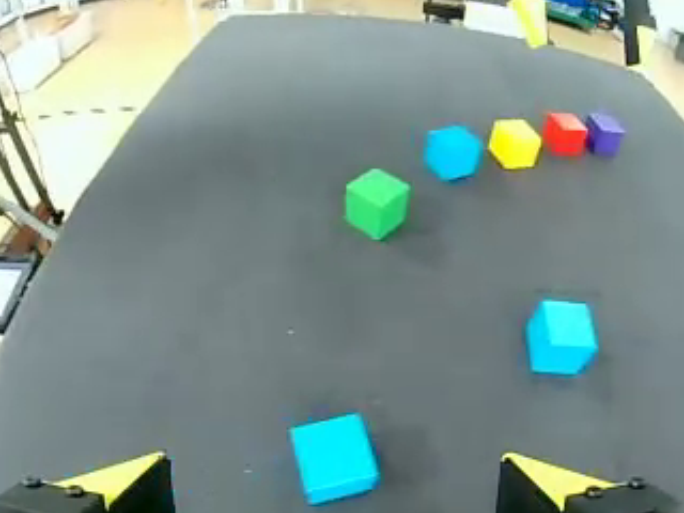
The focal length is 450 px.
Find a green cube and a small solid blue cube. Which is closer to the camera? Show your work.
Green cube: pixel (377, 199), depth ≈ 27.6 cm
Small solid blue cube: pixel (334, 458), depth ≈ 18.0 cm
Comparison: 18.0 < 27.6
Closer: small solid blue cube
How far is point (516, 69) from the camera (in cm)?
48.9
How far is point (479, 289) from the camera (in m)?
0.28
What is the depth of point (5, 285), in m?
0.73
